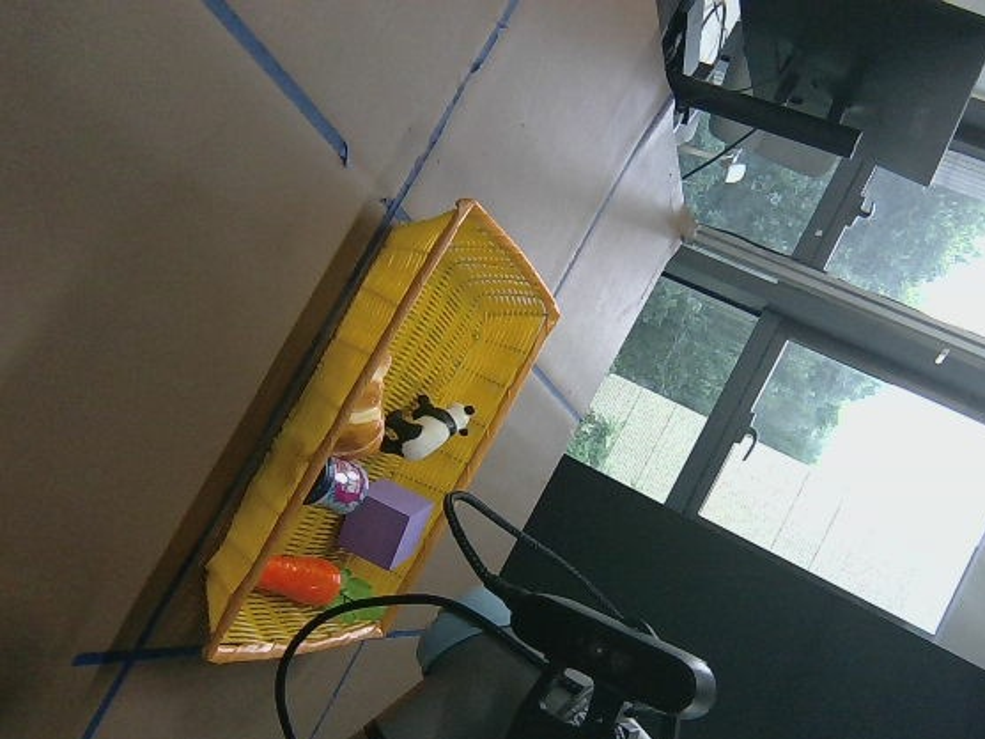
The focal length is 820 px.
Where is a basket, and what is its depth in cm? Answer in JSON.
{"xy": [450, 300], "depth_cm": 79.8}
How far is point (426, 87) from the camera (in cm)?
62.8
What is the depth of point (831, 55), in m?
1.137
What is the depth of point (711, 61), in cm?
121.2
